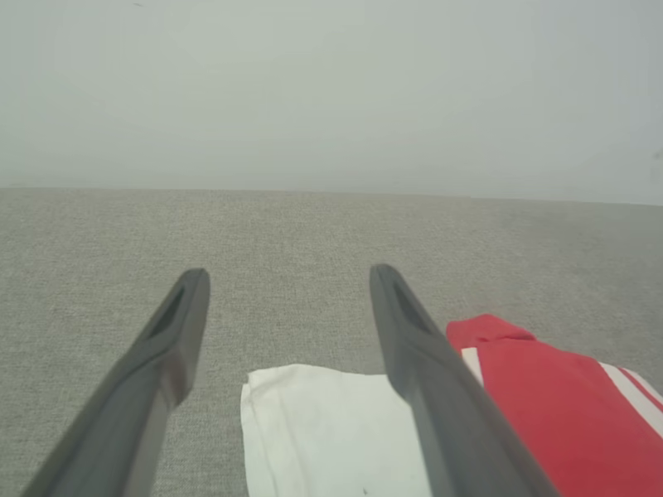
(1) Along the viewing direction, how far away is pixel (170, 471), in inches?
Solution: 7.5 in
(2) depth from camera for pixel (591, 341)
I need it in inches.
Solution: 11.9 in
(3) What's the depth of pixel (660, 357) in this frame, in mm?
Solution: 299 mm
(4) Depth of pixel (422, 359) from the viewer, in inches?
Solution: 3.0 in
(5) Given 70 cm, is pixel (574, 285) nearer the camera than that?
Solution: yes
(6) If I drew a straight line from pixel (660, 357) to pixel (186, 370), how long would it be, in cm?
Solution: 34.9 cm
